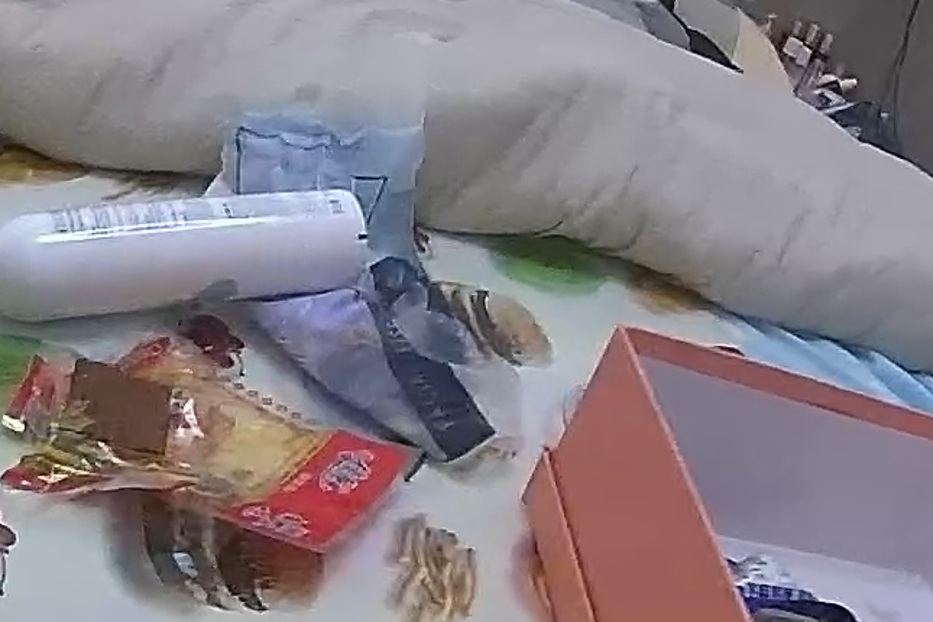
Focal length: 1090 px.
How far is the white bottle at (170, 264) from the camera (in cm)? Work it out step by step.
True span ≈ 5.6 cm
Edge pixels: (164, 202), (175, 304)
Apparent span = sqrt((175 - 164)^2 + (304 - 202)^2) = 103 px
Distance from the camera = focal length * true span / apparent span = 1090 * 5.6 / 103 = 59.3 cm
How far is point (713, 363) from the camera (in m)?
0.554
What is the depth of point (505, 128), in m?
0.784
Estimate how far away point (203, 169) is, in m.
0.712
